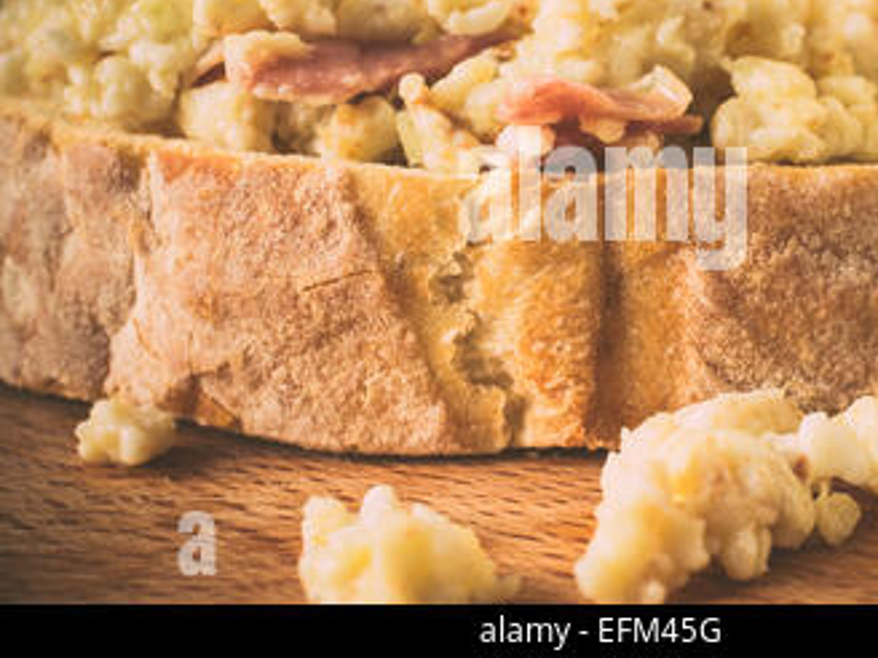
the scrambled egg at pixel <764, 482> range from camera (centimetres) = 24
